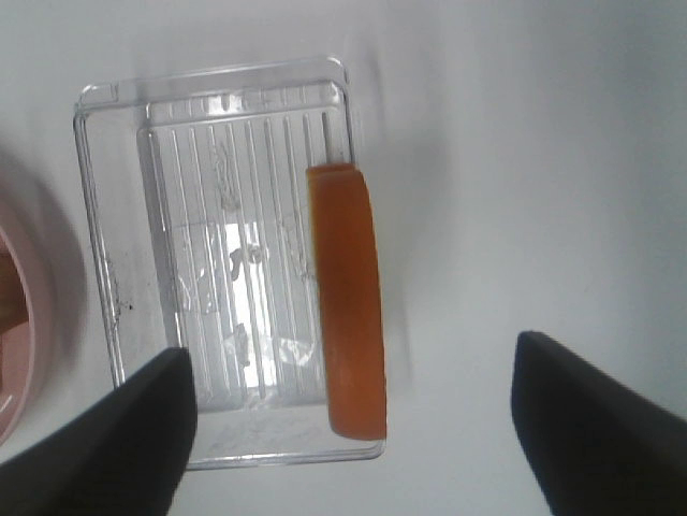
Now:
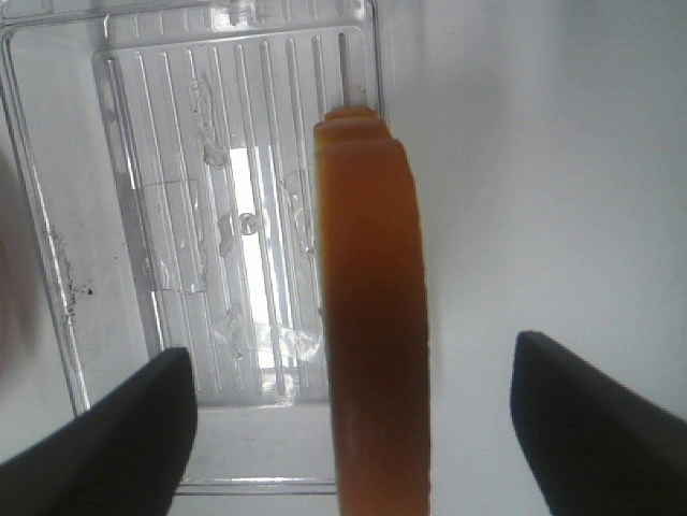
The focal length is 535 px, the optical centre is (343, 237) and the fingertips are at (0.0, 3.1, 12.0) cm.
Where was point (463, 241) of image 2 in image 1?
[423, 265]
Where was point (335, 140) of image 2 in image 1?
[317, 173]
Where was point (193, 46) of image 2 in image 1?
[214, 123]
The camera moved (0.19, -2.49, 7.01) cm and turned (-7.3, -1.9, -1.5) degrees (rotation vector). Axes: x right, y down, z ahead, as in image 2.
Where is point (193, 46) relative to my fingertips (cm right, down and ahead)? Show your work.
Same point in image 1: (214, 123)
Lens distortion: small
Without the rotation = (214, 123) rotated by (7.3, 1.9, 1.5) degrees = (232, 47)
Parallax in x = 232 − 193 = 39 px
Pixels from centre = 232 − 343 = -111 px
Depth = (focal length × move right − pixels from centre × move ahead) / parallax = (535 × 0.19 − (-111) × 7.01) / 39 = (101.65 − (-778.11)) / 39 = 879.76 / 39 = 22.6 cm
Right of the camera = (x − centre x) × depth / focal length = (193 − 343) × 22.6 / 535 = -6.3 cm
Down from the camera = (y − centre y) × depth / focal length = (46 − 237) × 22.6 / 535 = -8.1 cm
Offset = (right, down, depth) − fingertips = (-6.3, -8.1, 22.6) − (0.0, 3.1, 12.0) = (-6.3, -11.2, 10.6) cm
Would the fingertips close on that exact spot? no
